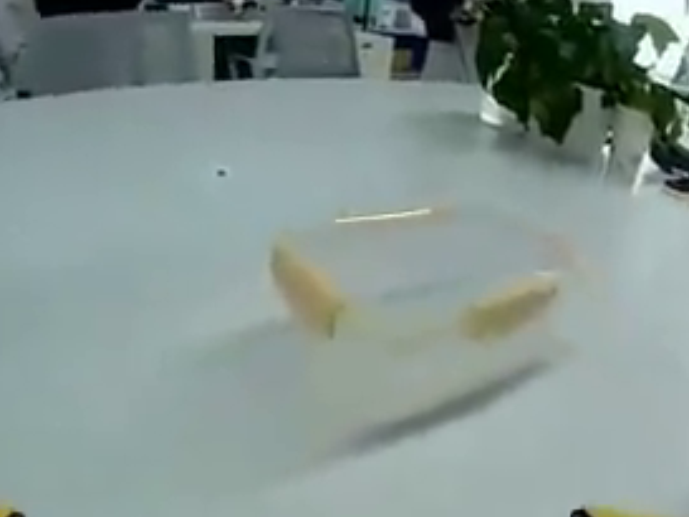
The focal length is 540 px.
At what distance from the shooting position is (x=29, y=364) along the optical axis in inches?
10.53

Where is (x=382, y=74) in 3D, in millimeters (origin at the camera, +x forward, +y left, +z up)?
(3171, -239, 1136)

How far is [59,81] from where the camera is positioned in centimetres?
131.0

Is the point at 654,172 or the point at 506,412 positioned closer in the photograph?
the point at 506,412

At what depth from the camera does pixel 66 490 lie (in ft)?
0.65

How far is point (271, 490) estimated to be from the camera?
8.72 inches

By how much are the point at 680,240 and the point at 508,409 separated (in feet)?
1.44

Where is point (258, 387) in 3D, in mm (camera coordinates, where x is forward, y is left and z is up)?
(283, 46, -70)

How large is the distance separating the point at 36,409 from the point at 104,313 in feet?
0.31

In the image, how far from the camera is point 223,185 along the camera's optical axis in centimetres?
54.4

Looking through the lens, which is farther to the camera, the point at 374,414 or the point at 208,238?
the point at 208,238

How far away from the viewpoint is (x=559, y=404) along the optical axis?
0.29 metres

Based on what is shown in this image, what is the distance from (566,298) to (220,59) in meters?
3.05

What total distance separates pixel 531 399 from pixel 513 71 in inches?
26.77

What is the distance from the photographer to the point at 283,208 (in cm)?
50.8

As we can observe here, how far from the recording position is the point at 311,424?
26.2 cm

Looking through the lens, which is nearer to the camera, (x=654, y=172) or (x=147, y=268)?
(x=147, y=268)

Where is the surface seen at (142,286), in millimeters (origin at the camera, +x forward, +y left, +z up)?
(358, 142, -19)

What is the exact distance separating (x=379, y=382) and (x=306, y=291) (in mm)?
77

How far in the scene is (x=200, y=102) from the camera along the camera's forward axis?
91.7 cm

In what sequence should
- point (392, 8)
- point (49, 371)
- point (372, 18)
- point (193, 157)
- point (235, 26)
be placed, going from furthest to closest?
point (392, 8), point (372, 18), point (235, 26), point (193, 157), point (49, 371)

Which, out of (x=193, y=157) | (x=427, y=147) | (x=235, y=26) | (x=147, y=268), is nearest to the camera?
(x=147, y=268)

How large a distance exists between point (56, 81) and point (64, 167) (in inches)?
38.38
